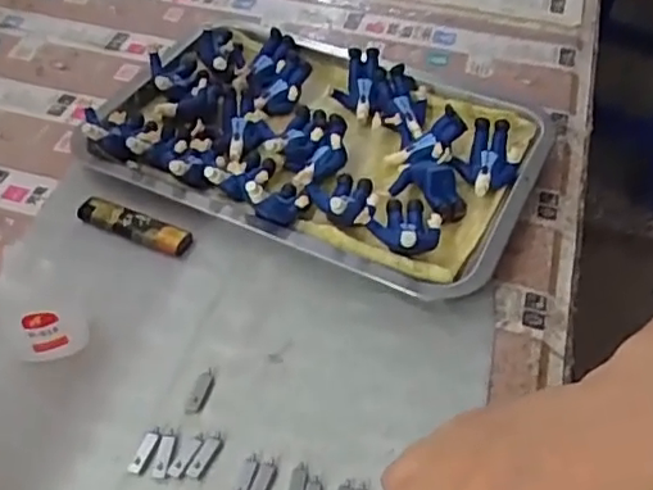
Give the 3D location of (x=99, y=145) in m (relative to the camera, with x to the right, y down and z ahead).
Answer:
(-0.159, -0.070, 0.503)

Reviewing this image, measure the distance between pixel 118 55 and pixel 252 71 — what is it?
133mm

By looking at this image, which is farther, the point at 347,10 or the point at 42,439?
the point at 347,10

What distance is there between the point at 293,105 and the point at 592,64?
0.262 metres

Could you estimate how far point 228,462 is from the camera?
0.370m

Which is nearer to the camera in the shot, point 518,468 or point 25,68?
point 518,468

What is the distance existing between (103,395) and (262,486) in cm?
10.6

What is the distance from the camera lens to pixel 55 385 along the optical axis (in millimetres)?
399

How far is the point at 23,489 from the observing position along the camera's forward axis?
1.188ft

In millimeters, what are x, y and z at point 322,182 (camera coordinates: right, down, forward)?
(-3, -43, 498)

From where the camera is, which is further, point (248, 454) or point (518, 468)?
point (248, 454)

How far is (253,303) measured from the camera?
441 millimetres

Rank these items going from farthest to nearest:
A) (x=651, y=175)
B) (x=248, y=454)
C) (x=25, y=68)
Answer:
(x=651, y=175)
(x=25, y=68)
(x=248, y=454)

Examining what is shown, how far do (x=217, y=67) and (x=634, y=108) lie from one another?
1402 mm

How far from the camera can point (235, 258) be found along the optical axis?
1.525 ft

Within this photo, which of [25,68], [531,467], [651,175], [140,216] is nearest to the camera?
[531,467]

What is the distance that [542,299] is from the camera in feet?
1.475

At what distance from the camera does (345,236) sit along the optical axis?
1.513 feet

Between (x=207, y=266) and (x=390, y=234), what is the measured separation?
118mm

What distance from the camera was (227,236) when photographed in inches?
18.74

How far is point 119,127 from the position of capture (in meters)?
0.509

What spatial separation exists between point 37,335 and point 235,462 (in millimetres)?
131

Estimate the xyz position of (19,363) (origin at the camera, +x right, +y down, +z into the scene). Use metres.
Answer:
(-0.174, 0.067, 0.404)
